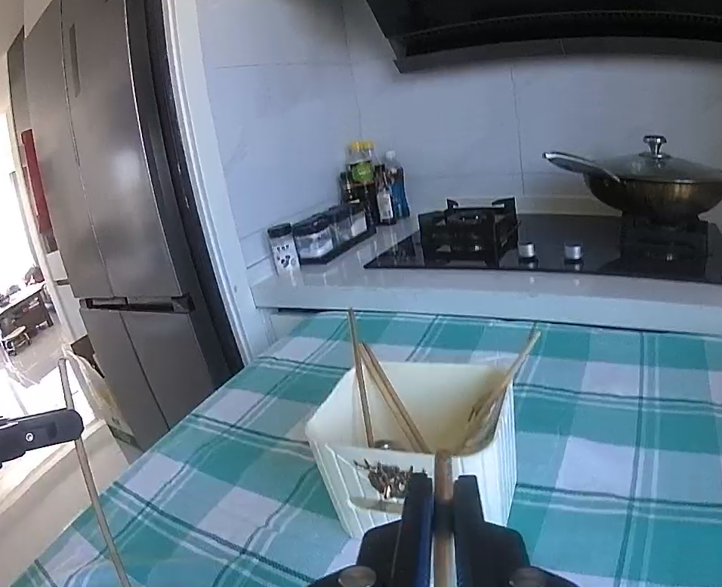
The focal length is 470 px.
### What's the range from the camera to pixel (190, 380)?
Approximately 1235 millimetres

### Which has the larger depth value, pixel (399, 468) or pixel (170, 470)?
Pixel (170, 470)

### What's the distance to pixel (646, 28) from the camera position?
Approximately 788 millimetres

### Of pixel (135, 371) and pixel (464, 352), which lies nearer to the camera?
Pixel (464, 352)

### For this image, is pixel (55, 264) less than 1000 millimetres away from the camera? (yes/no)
No

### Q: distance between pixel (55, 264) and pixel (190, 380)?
Approximately 1820 millimetres

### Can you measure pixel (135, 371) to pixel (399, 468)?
Approximately 1390 millimetres

